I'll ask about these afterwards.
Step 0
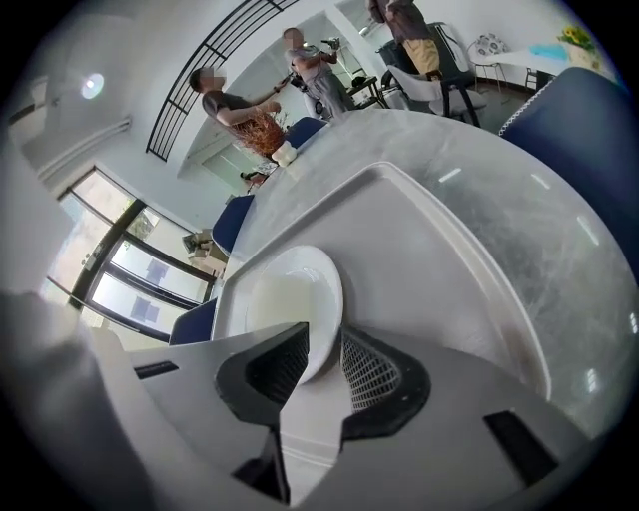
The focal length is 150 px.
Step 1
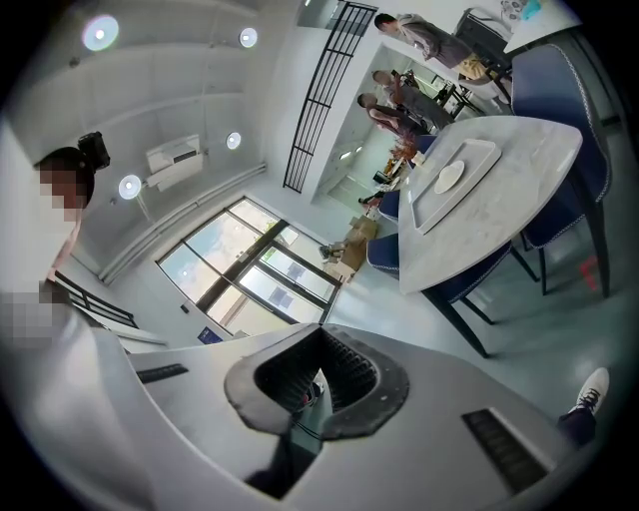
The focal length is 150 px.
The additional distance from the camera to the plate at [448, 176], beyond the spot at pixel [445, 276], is 12 cm.
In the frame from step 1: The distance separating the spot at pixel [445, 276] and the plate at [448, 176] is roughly 38 cm.
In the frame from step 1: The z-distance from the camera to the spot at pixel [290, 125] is 378 cm.
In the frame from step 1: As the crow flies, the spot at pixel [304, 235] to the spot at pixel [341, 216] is 175 cm.
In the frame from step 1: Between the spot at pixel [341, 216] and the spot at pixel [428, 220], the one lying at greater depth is the spot at pixel [341, 216].
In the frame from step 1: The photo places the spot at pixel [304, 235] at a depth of 492 cm.
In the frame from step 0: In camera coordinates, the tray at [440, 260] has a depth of 9 cm.
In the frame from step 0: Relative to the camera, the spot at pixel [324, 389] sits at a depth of 10 cm.
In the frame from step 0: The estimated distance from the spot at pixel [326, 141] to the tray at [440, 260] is 51 cm.
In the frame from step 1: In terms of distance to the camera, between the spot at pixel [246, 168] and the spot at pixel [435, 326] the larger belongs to the spot at pixel [246, 168].
